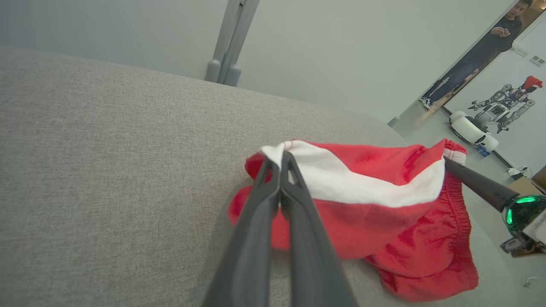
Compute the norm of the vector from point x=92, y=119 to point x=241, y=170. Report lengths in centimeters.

14.7 centimeters

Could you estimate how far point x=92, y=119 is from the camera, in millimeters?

187 millimeters

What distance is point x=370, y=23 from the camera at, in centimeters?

70.9 centimeters

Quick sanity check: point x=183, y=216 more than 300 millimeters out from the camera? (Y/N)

N

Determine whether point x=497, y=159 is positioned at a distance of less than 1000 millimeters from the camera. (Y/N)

N

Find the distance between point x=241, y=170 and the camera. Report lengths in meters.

0.221 meters

